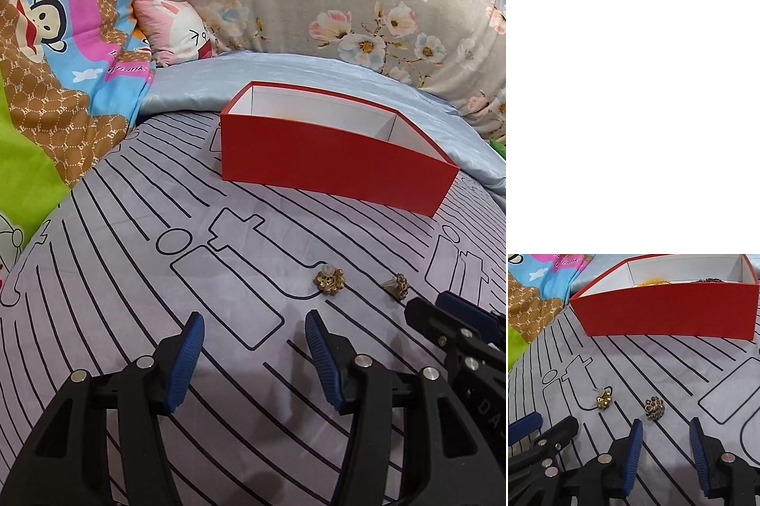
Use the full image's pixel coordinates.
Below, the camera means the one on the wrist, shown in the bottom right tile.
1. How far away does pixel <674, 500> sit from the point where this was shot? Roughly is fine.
Pixel <674, 500> has a depth from the camera of 10 centimeters.
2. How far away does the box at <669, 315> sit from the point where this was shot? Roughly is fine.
The box at <669, 315> has a depth from the camera of 18 centimeters.
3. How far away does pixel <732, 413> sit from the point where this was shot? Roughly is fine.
Pixel <732, 413> has a depth from the camera of 12 centimeters.
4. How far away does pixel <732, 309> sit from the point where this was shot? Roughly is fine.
Pixel <732, 309> has a depth from the camera of 14 centimeters.
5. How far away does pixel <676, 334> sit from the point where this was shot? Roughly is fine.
Pixel <676, 334> has a depth from the camera of 20 centimeters.
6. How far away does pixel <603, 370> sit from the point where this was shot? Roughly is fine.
Pixel <603, 370> has a depth from the camera of 20 centimeters.
